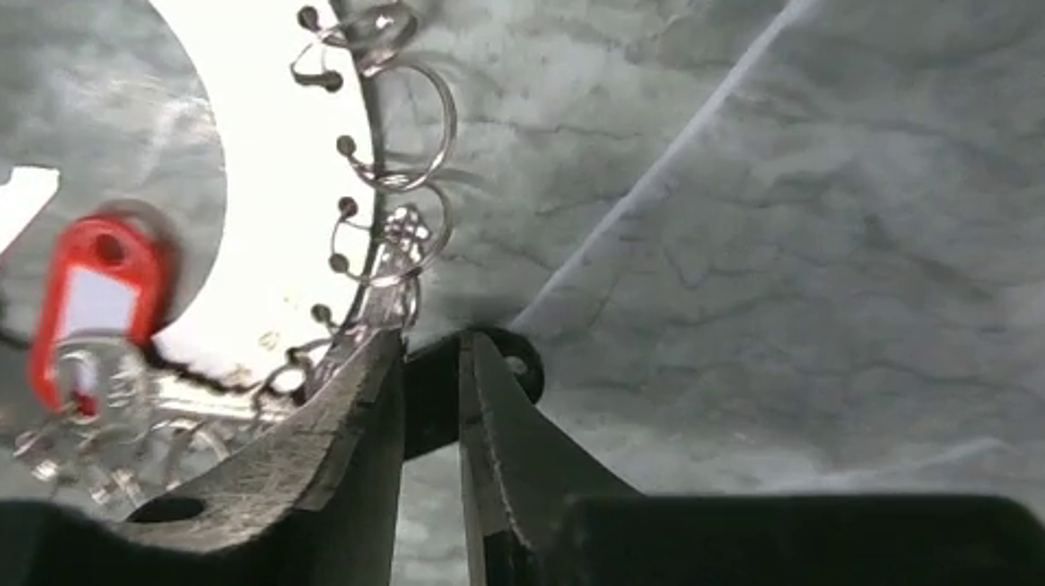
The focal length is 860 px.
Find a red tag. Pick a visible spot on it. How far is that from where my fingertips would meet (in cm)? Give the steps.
Where the fingertips would meet: at (427, 352), depth ≈ 14.9 cm
Red tag: at (108, 272), depth ≈ 16.7 cm
Forward = object depth − fingertip depth = 16.7 − 14.9 = 1.8 cm
Right of the fingertips ≈ -6.3 cm
Down from the fingertips ≈ -1.3 cm
Distance = √(forward² + right² + down²) = √(1.8² + (-6.3)² + (-1.3)²) = 6.7 cm
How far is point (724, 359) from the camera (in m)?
0.161
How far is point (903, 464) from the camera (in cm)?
16.4
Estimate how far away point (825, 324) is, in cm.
15.6
